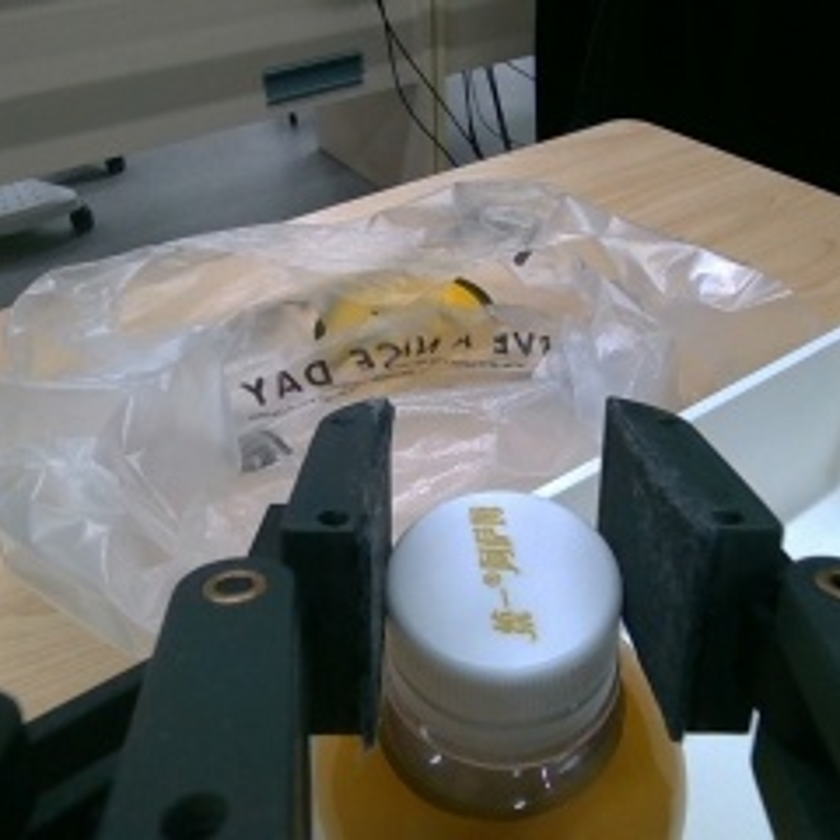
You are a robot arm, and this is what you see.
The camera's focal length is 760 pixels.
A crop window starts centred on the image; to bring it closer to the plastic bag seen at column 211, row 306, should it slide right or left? left
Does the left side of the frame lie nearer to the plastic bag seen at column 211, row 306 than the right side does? yes
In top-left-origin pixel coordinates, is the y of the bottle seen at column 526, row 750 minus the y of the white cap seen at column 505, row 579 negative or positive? positive
